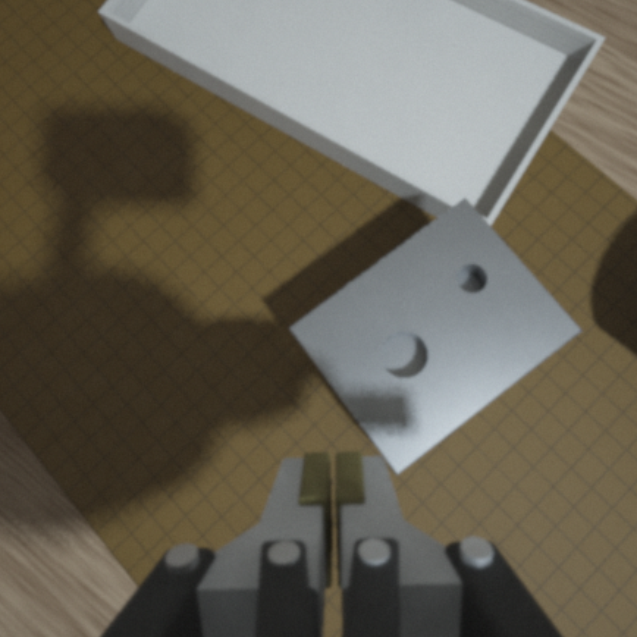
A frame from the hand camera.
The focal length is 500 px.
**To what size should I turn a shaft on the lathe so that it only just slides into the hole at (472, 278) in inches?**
0.4

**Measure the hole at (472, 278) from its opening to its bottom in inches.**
0.5

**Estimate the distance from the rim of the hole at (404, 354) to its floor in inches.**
0.4

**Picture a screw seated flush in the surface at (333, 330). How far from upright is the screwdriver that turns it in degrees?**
0

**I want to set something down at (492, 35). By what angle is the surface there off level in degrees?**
0

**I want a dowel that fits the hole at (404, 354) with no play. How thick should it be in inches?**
0.6

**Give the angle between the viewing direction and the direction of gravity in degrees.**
13

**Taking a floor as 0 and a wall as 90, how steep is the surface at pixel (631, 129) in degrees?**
0

